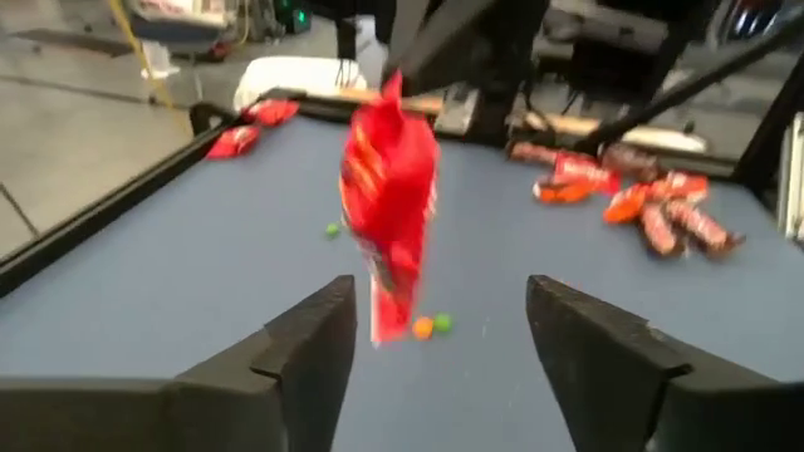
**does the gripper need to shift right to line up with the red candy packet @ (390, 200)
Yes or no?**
No.

